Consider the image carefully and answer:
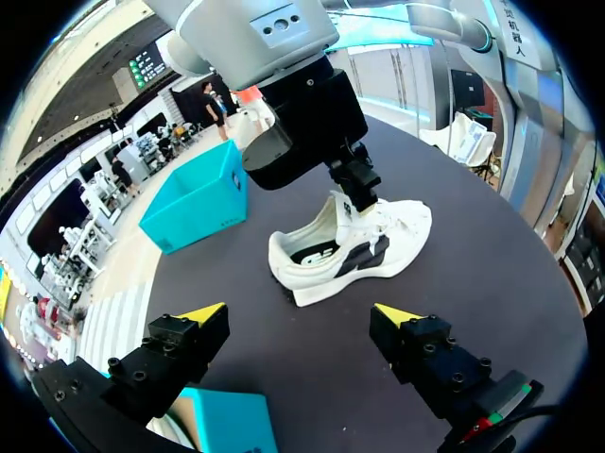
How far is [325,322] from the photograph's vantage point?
0.916ft

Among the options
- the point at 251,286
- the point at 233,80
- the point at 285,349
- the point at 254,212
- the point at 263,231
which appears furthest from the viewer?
the point at 254,212

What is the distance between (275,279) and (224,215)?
23.6cm

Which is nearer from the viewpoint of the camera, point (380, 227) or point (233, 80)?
point (233, 80)

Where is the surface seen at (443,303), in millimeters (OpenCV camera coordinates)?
(219, 110, 233)

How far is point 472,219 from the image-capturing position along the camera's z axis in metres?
0.307

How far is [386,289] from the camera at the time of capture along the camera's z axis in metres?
0.285

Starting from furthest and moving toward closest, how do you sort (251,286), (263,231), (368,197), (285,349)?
(263,231)
(251,286)
(285,349)
(368,197)

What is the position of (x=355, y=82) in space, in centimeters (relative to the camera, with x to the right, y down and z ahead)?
(141.3, -379.6, 391.9)

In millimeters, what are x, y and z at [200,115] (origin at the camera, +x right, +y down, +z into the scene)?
(-3507, -4086, 5558)

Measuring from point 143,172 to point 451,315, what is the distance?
25.511ft

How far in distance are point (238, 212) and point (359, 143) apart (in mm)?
397

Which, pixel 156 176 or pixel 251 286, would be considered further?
pixel 156 176

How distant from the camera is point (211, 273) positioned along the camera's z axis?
1.372 ft

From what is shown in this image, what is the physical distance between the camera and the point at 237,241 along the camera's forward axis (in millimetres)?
468

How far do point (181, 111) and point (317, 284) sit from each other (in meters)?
7.789

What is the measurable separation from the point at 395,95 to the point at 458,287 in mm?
4278

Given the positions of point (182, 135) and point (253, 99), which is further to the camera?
point (182, 135)

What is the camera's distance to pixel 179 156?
5398 mm

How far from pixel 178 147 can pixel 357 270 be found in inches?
290.60

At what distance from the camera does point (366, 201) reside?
0.685 ft

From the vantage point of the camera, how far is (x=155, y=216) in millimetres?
425

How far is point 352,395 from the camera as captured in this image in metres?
0.190
